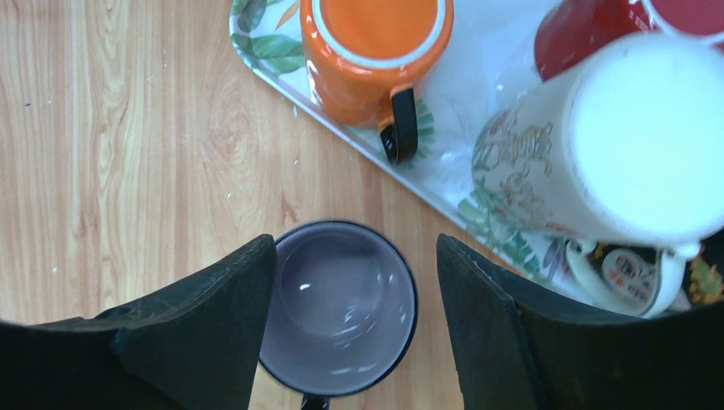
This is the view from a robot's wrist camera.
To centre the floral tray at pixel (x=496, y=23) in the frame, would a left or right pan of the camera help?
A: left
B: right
B: right
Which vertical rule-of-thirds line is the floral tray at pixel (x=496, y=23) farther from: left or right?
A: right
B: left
B: left
